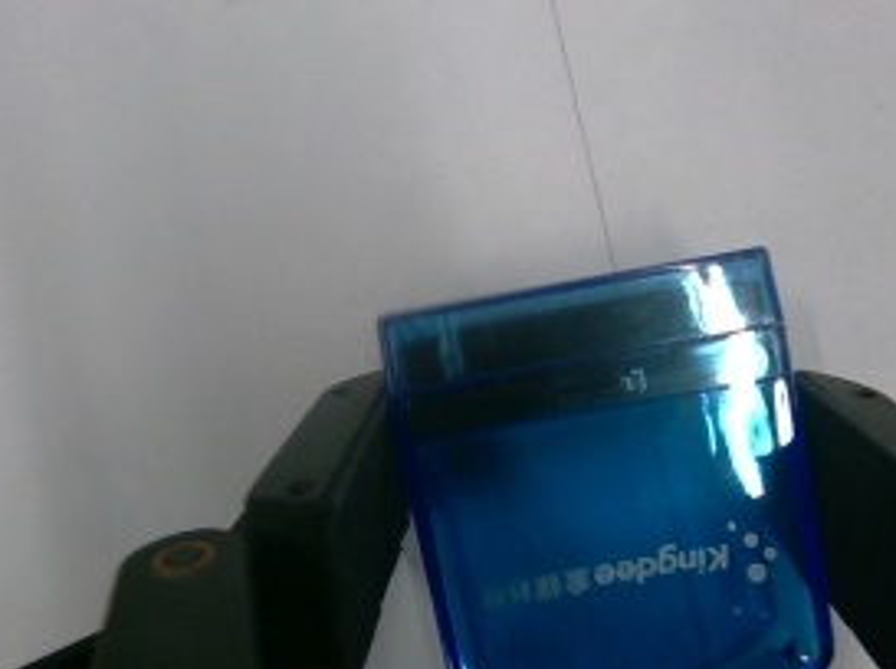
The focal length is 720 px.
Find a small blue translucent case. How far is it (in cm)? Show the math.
Location: (592, 401)
Edges: (424, 552), (804, 482)
Apparent size = √((804 − 424)² + (552 − 482)²) = 386 px
Real size ≈ 4.3 cm
Depth = focal length × real size / apparent size = 720 × 4.3 / 386 = 8.0 cm
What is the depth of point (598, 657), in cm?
8.7
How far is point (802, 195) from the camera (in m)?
0.111
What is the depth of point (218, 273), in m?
0.111
